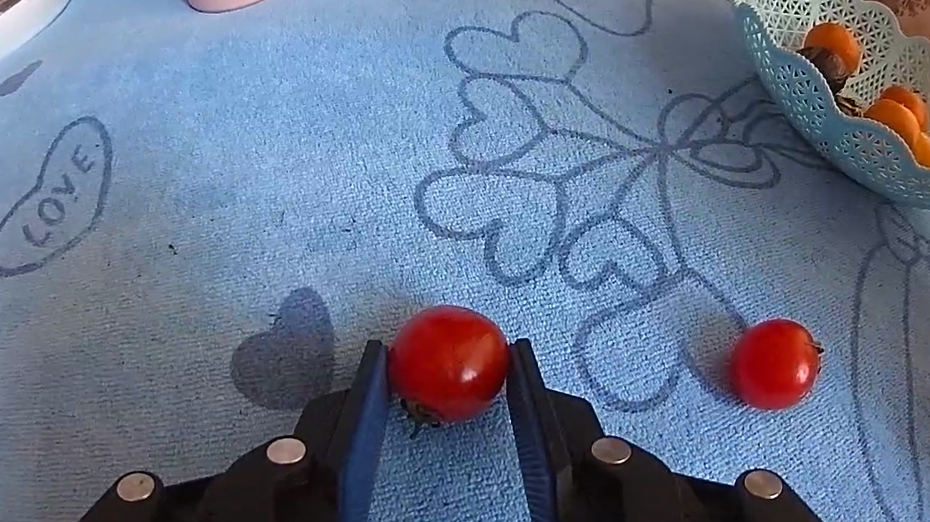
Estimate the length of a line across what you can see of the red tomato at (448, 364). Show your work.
Actual size ≈ 2.8 cm
Edges: (448, 306), (448, 421)
Size in pixels = 421 − 306 = 115 px
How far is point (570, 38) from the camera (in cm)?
24.7
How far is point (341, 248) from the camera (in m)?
0.157
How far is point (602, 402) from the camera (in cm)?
12.9
